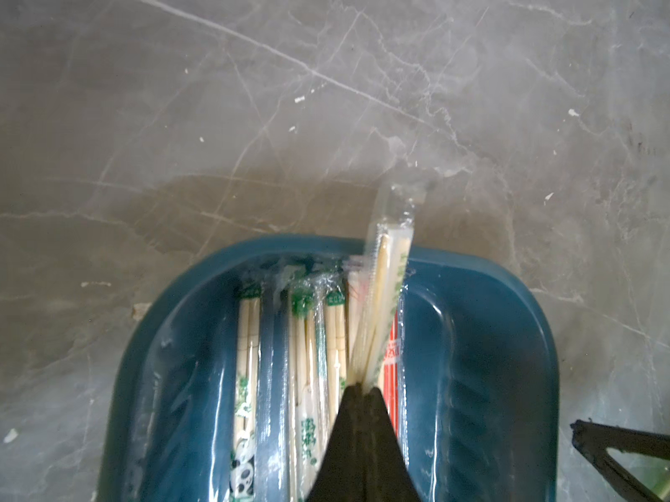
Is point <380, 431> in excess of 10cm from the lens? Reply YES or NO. NO
